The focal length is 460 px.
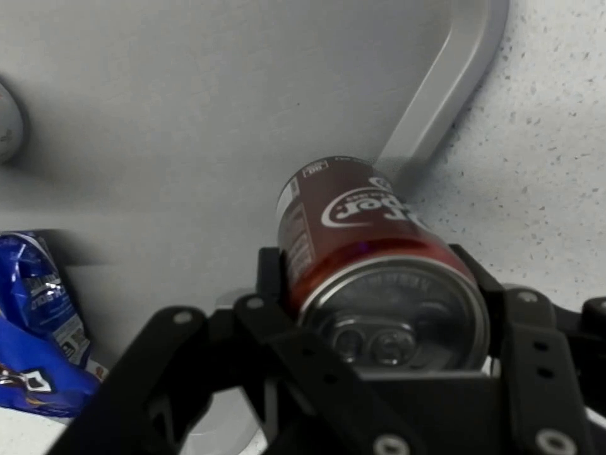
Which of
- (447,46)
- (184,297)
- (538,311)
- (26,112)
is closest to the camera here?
(538,311)

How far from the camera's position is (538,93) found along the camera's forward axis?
9.70 inches

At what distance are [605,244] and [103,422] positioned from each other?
29.5 cm

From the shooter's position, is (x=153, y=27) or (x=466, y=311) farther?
(x=153, y=27)

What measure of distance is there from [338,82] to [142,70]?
106mm

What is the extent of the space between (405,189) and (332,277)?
0.473ft

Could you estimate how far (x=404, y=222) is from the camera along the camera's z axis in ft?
0.466

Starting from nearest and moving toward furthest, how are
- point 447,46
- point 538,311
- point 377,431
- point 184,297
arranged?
point 377,431
point 538,311
point 447,46
point 184,297

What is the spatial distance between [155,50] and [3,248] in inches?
5.93

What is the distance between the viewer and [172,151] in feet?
0.872

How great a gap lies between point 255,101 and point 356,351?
0.162 metres

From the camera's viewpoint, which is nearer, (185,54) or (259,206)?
(185,54)

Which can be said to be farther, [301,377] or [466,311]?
[466,311]

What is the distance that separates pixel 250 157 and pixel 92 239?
0.399ft

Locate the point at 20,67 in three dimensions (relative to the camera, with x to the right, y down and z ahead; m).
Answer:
(-0.158, -0.089, 0.248)

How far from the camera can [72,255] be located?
301 mm

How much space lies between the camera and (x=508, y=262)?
0.957 feet

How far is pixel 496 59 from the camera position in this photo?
240 millimetres

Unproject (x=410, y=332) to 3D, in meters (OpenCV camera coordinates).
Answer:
(0.030, 0.030, 0.133)

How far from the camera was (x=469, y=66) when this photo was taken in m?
0.226

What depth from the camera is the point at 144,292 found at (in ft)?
1.025

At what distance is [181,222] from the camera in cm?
28.6

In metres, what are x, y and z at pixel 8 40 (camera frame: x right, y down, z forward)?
(-0.161, -0.102, 0.241)
